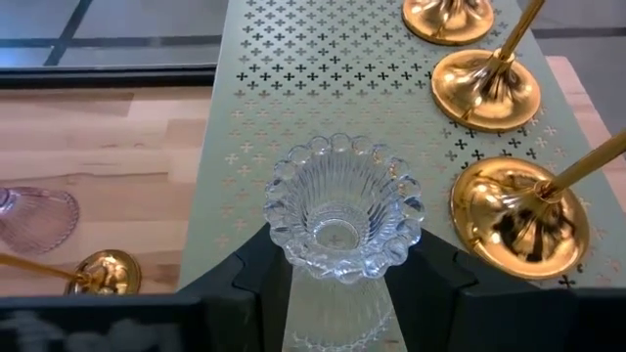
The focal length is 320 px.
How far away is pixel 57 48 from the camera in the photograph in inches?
65.44

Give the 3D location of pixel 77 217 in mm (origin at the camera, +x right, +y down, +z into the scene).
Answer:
(-243, 45, 328)

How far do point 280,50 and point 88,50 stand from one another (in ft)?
6.279

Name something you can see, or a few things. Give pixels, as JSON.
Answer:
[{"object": "clear glass candle holder", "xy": [342, 219]}]

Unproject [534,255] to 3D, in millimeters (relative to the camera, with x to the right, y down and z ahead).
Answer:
(104, 38, 147)

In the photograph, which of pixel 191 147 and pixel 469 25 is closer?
pixel 469 25

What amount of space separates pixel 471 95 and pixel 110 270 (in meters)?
0.329

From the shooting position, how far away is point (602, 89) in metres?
1.539

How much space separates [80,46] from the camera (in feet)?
5.466

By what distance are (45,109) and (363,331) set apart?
0.467 m

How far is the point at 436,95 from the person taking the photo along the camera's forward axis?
8.08 inches

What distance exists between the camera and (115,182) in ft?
1.143

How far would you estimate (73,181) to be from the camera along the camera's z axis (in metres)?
0.349

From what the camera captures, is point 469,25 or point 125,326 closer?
point 125,326

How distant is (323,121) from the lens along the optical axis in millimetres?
199

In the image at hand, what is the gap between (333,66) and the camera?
0.726ft

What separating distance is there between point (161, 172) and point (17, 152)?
17.8 centimetres

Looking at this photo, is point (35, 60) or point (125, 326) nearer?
point (125, 326)
